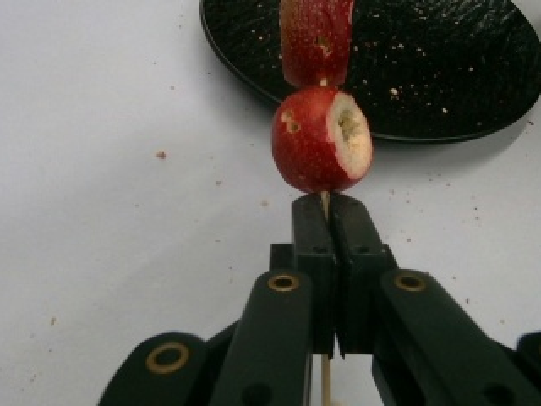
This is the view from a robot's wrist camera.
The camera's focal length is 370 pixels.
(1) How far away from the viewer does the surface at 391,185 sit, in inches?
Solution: 7.1 inches
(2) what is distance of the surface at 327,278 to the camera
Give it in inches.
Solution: 3.1 inches
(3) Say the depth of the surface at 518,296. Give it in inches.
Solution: 6.0 inches
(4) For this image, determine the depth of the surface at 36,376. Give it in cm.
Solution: 12.8 centimetres
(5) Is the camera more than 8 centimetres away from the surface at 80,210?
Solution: yes
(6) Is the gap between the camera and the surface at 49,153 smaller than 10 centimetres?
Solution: no
